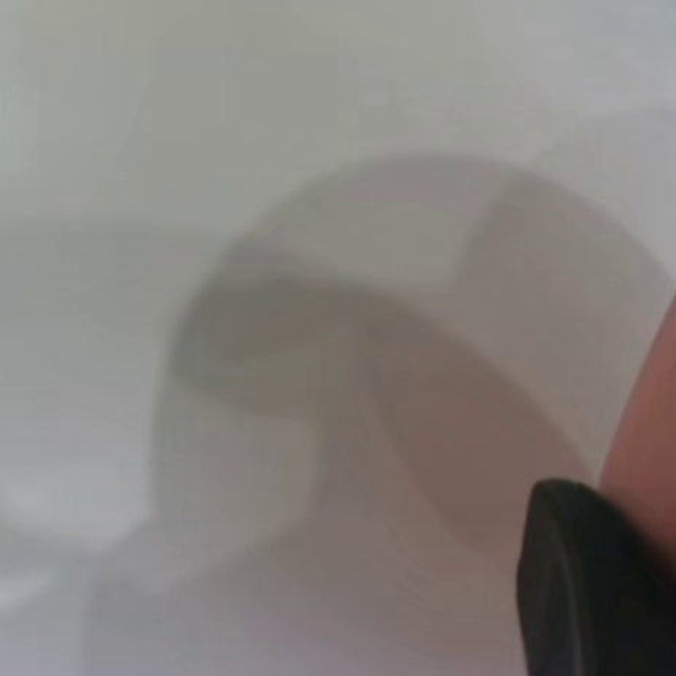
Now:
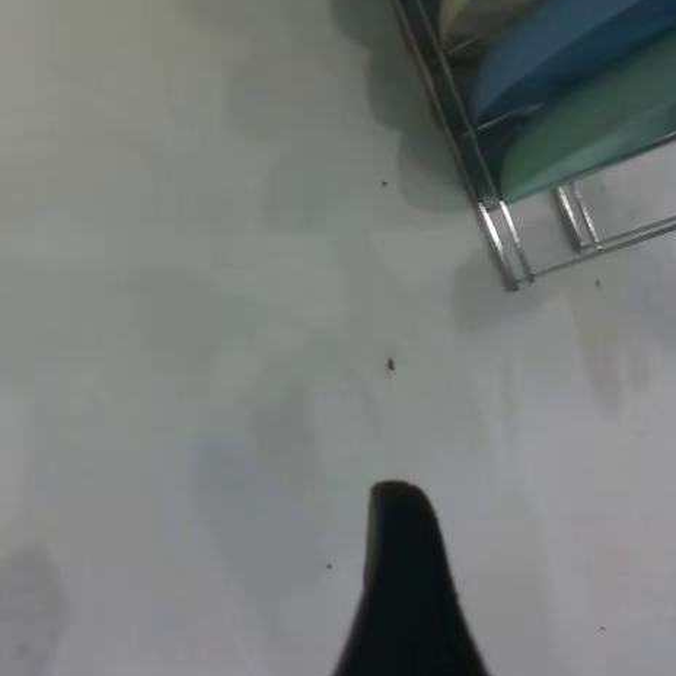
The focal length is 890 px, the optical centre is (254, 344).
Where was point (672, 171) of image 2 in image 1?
out of view
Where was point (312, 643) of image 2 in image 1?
out of view
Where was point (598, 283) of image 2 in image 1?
out of view
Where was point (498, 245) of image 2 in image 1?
out of view
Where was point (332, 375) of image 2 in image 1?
out of view
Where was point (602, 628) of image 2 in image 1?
out of view
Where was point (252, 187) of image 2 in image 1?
out of view
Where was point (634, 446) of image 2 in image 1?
out of view
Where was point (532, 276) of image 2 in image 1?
out of view
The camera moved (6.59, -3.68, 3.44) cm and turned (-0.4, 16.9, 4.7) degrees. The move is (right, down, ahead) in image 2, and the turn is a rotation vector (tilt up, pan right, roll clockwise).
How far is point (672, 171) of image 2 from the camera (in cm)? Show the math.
In image 1: out of view, so can't triangulate
Depth: about 53.7 cm
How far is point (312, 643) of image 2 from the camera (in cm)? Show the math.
In image 1: out of view, so can't triangulate
Depth: about 30.0 cm
